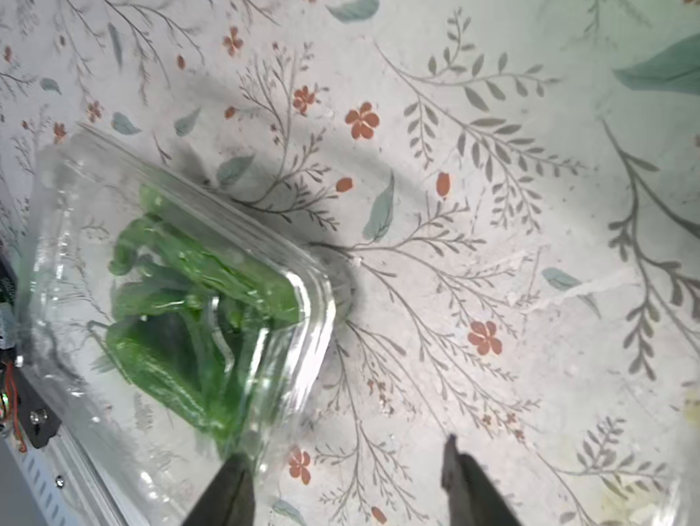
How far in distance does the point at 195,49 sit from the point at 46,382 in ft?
0.912

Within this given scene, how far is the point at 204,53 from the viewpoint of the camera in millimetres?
250

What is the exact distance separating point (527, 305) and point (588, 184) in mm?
48

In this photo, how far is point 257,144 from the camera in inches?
9.40

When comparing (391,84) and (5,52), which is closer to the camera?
(391,84)

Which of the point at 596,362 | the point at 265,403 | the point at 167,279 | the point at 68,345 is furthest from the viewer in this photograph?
the point at 68,345

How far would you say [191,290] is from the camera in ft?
0.698

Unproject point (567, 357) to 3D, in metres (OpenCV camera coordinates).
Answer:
(0.083, 0.033, 0.175)

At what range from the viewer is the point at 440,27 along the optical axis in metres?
0.183

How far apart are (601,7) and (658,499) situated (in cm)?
16.4

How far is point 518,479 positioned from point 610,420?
0.044 metres

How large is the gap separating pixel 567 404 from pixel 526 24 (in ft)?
0.448

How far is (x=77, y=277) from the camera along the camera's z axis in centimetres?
33.6

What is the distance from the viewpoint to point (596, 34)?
15.6 centimetres

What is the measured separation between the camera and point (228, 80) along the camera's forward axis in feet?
0.800

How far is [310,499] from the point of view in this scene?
0.247 m

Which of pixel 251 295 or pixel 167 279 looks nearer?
pixel 251 295

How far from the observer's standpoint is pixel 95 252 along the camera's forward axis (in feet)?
1.056

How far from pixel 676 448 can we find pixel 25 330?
1.403 feet

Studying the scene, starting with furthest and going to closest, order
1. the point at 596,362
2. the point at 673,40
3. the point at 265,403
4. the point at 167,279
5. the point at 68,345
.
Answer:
1. the point at 68,345
2. the point at 167,279
3. the point at 265,403
4. the point at 596,362
5. the point at 673,40

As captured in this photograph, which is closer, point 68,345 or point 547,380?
point 547,380

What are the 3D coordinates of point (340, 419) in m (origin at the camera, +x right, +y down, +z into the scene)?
(-0.005, 0.071, 0.232)

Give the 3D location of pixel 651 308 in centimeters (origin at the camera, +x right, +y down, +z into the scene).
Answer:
(10.5, 1.4, 15.9)
